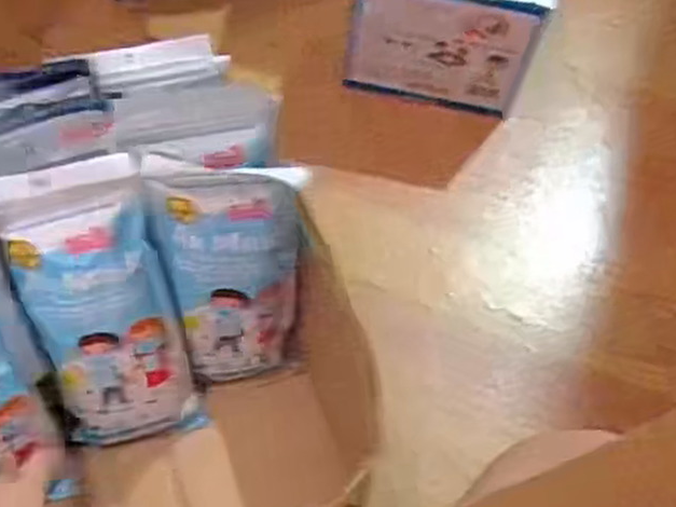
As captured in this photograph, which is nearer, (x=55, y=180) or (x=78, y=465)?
(x=55, y=180)

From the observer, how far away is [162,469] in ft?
2.054

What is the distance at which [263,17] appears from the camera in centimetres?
87.6

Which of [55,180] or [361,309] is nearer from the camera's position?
[55,180]

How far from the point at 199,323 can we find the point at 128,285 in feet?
0.244

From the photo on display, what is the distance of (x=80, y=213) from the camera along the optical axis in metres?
0.532

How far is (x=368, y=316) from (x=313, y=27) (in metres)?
0.331

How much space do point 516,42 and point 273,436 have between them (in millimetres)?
401

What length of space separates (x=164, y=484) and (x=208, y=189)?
0.231m

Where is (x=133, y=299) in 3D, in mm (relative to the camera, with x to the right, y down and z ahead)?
(-136, 30, 564)

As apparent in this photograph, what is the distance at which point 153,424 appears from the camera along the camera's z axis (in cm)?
62.6

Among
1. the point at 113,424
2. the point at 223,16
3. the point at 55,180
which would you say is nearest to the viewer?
the point at 55,180

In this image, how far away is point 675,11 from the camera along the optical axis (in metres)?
1.010

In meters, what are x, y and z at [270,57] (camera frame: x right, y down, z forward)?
(-0.070, -0.203, 0.883)

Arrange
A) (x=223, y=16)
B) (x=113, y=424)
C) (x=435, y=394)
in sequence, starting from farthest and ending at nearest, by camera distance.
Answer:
(x=223, y=16), (x=435, y=394), (x=113, y=424)

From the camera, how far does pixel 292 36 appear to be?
0.878m

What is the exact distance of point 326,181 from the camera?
777mm

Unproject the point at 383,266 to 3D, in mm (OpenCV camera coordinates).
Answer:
(39, 12, 742)

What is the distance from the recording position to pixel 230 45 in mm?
880

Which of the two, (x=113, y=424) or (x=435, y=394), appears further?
(x=435, y=394)

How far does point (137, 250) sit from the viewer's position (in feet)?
1.798

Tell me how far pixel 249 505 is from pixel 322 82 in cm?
45.3

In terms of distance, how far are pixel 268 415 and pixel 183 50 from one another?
0.274 meters
